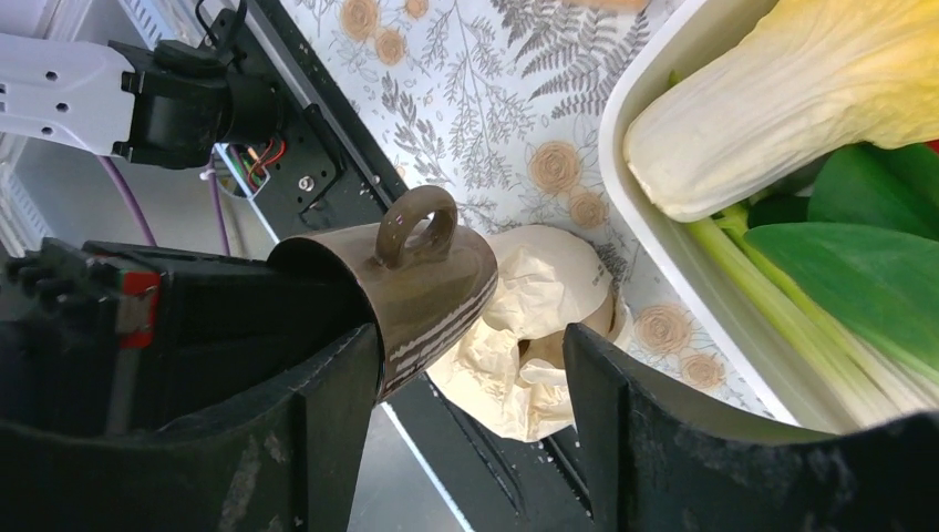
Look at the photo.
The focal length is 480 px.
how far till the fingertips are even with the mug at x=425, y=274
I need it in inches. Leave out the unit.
1.0

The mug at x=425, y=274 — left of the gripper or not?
yes

